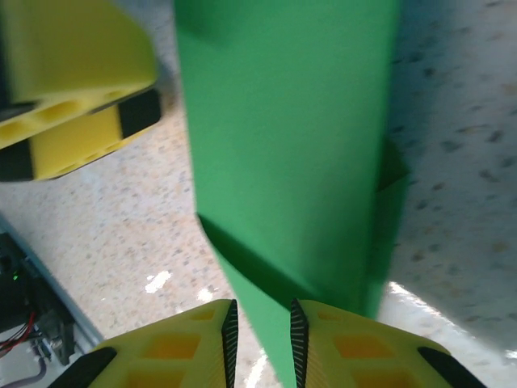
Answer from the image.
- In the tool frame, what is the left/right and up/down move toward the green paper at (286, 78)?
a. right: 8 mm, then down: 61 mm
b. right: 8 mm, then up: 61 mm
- b
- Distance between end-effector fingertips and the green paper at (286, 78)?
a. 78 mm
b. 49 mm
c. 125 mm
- a
